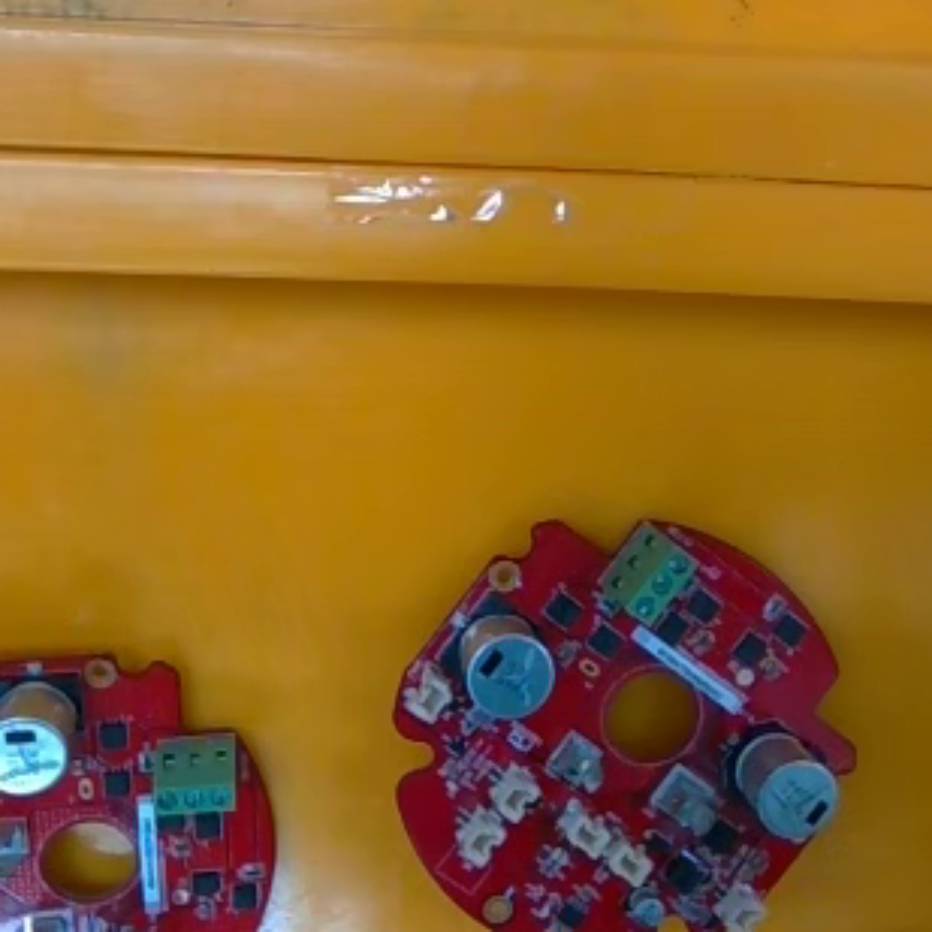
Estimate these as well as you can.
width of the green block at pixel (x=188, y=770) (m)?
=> 0.016 m
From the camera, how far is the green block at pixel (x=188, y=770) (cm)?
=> 23.6 cm
